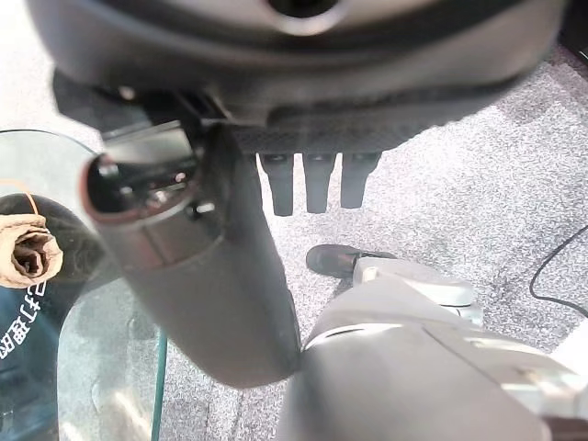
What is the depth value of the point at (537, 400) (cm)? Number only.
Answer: 7.5
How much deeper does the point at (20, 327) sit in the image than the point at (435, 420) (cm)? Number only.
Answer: 25.2
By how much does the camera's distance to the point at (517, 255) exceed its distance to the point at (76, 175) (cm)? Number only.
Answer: 22.0
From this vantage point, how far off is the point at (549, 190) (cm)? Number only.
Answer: 51.6
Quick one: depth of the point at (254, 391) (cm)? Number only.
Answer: 58.8
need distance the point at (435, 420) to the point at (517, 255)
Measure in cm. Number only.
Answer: 59.9
